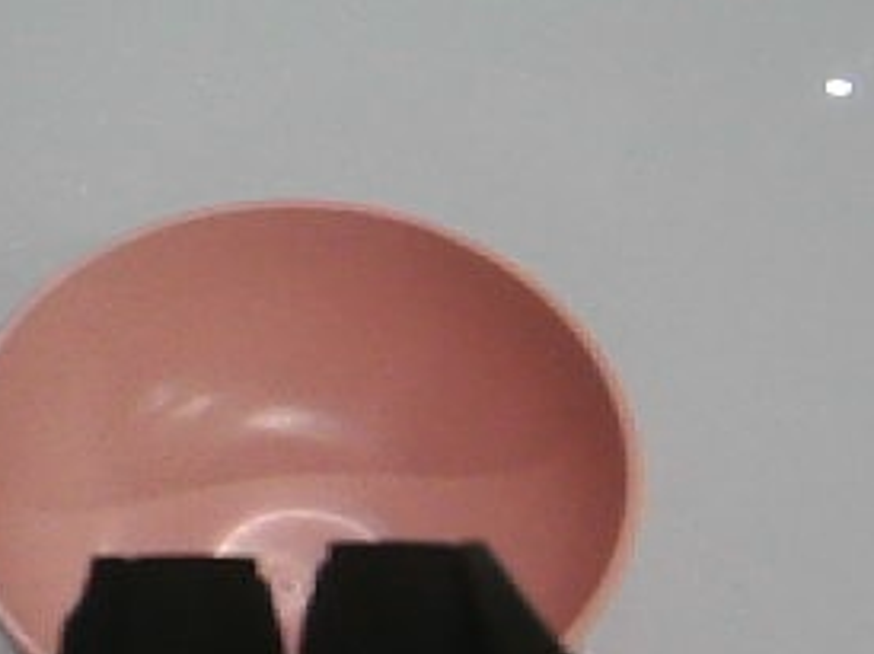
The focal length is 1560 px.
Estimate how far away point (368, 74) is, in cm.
49.2
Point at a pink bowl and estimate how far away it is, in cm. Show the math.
Position in the image: (259, 381)
Opposite edges: (280, 206), (299, 611)
Span in the image = sqrt((299 - 280)^2 + (611 - 206)^2) = 405 px
True span: about 9.8 cm
Distance = focal length * true span / span in the image = 1560 * 9.8 / 405 = 37.7 cm
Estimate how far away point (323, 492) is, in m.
0.377
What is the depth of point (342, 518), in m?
0.372
